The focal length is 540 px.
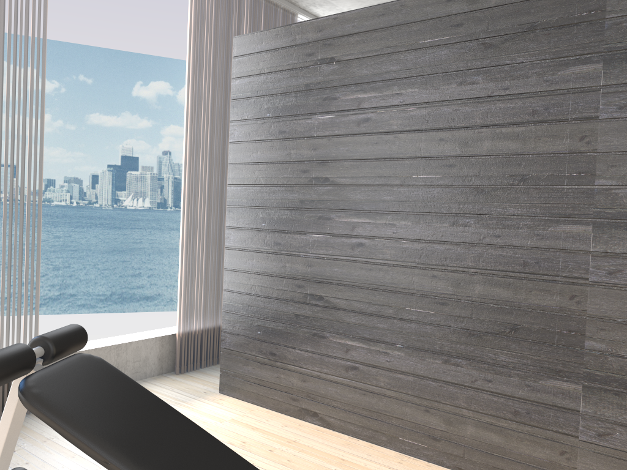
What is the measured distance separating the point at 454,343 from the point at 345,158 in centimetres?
104

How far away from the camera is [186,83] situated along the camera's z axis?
3.58 metres

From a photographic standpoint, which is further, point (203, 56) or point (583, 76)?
point (203, 56)

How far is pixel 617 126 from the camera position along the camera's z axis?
2028 millimetres

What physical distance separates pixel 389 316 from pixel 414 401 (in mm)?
405

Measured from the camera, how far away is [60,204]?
2933 cm

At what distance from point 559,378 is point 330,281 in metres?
1.15

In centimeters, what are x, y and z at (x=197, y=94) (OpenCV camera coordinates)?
(-78, -94, 364)

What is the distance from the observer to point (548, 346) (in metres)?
2.17

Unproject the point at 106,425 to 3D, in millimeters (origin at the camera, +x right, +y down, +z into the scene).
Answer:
(-493, 453, 1294)

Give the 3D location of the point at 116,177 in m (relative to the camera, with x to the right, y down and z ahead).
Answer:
(-11.02, -3.24, 30.40)

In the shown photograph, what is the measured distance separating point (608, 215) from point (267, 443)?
5.91 ft

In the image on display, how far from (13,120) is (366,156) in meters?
1.76

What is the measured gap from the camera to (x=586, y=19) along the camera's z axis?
209 cm

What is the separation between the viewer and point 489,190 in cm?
231

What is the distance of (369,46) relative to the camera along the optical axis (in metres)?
2.67

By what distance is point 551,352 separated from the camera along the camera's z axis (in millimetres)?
2166

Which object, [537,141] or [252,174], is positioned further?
[252,174]

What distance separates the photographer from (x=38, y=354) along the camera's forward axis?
4.67 feet

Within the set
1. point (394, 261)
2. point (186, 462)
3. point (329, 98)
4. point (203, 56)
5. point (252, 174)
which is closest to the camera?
point (186, 462)

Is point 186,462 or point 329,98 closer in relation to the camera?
point 186,462

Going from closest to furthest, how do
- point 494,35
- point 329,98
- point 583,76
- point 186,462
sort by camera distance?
1. point 186,462
2. point 583,76
3. point 494,35
4. point 329,98

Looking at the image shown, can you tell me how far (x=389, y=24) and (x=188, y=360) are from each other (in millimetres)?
2476
